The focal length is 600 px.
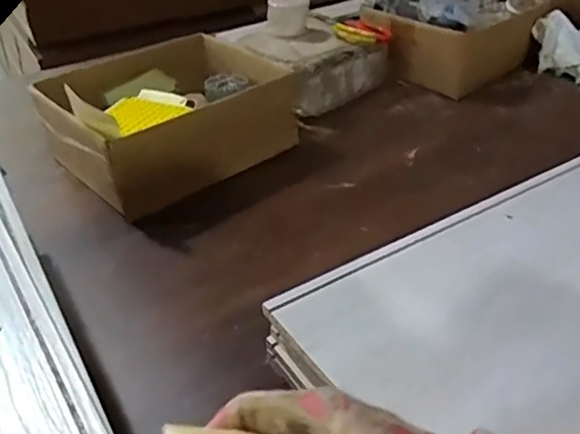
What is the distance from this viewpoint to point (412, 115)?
98.4 cm

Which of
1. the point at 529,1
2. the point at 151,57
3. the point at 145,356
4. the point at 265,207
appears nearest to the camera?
the point at 145,356

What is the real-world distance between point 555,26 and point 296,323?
0.885 m

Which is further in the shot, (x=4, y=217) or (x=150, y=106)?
(x=150, y=106)

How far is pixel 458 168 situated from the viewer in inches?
36.52

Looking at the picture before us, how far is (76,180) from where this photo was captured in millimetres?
890

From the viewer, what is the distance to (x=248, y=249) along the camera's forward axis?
71.7 centimetres

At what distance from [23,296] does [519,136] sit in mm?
836

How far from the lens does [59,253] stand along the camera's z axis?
0.761m

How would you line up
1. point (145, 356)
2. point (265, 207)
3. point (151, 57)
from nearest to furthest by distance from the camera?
1. point (145, 356)
2. point (265, 207)
3. point (151, 57)

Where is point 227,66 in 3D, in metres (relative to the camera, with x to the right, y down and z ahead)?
(-0.105, -0.252, 1.000)

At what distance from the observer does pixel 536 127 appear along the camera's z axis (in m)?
1.067

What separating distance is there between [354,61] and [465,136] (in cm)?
23.2

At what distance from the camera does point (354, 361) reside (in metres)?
0.486

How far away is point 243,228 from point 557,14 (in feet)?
2.502

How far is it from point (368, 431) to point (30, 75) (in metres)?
1.699

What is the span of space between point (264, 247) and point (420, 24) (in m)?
0.582

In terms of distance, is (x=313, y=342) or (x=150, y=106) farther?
(x=150, y=106)

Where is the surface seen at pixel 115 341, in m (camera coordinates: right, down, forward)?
(-0.185, 0.132, 0.633)

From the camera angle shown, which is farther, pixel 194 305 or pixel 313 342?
pixel 194 305

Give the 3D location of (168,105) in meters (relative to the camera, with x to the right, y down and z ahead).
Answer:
(-0.180, -0.166, 0.885)

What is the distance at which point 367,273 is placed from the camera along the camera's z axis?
568mm

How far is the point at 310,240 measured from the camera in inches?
29.63
